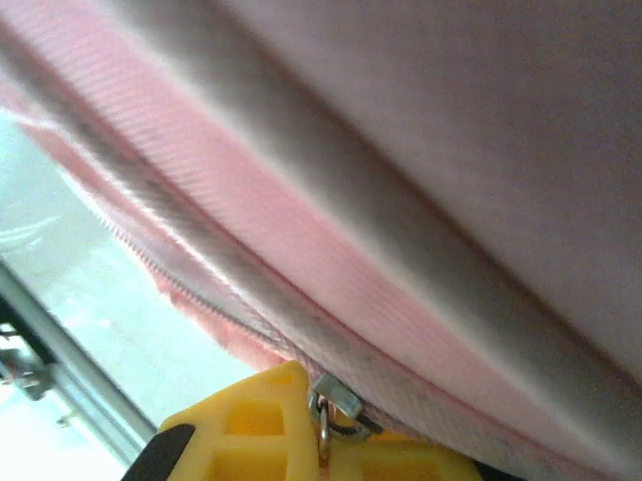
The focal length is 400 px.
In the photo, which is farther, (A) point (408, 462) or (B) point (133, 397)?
(B) point (133, 397)

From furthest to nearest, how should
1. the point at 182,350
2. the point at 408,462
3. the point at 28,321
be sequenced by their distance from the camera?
the point at 28,321 → the point at 182,350 → the point at 408,462

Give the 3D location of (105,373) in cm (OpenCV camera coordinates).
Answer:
(-15.5, 9.6, 28.3)

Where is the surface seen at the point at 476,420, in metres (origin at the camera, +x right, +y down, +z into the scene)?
(0.024, 0.028, 0.061)

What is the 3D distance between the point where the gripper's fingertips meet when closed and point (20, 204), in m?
0.27

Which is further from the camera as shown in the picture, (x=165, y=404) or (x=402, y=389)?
(x=165, y=404)

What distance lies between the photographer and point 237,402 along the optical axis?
0.234 ft

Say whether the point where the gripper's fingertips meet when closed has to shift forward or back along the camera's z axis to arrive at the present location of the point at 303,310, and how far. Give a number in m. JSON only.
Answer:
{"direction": "back", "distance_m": 0.027}

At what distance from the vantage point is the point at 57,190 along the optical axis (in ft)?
0.76

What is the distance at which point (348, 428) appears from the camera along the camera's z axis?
2.46 inches

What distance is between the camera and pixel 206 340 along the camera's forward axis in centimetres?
21.1

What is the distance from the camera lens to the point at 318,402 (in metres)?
0.07

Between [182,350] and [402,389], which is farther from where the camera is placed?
[182,350]

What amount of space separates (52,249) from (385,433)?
275 mm

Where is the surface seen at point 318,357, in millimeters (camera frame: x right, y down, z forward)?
(0, 20, 67)

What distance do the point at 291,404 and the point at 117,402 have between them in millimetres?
277

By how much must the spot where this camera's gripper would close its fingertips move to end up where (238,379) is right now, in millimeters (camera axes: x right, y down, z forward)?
(-44, 40, 115)

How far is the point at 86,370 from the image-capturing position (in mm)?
297

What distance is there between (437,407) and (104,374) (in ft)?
0.96

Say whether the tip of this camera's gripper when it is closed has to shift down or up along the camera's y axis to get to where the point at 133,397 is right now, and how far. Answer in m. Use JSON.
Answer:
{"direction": "down", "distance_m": 0.076}

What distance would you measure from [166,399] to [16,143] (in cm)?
18.3

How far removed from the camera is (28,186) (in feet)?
0.81

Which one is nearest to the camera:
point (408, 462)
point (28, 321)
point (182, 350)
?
point (408, 462)

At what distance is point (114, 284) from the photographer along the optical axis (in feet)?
0.78

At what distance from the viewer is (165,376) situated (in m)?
0.24

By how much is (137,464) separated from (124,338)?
0.738 ft

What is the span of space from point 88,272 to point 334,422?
236 mm
